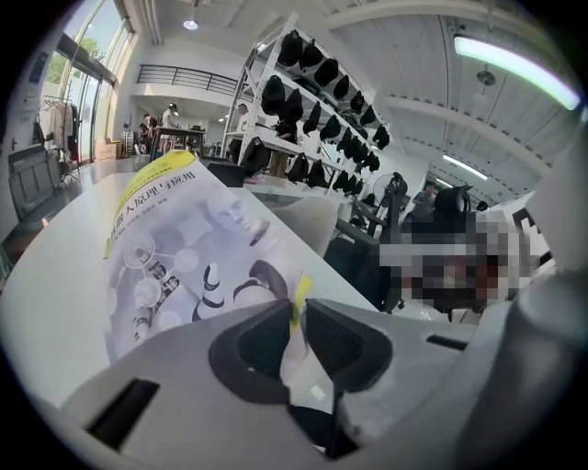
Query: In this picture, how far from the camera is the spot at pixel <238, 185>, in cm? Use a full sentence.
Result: The range from the camera to the spot at pixel <238, 185> is 47.4 cm.
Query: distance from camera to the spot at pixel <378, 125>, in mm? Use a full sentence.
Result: The camera sees the spot at pixel <378, 125> at a depth of 1431 mm.
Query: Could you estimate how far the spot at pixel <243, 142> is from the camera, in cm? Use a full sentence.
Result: From the viewpoint of this photo, the spot at pixel <243, 142> is 71.4 cm away.
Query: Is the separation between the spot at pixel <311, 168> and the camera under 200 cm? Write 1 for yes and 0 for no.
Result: 1
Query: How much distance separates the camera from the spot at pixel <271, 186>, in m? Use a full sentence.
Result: The spot at pixel <271, 186> appears at a camera distance of 1.026 m.
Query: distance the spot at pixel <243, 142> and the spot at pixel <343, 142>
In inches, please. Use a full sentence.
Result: The 3D distance between the spot at pixel <243, 142> and the spot at pixel <343, 142> comes to 35.4 in.
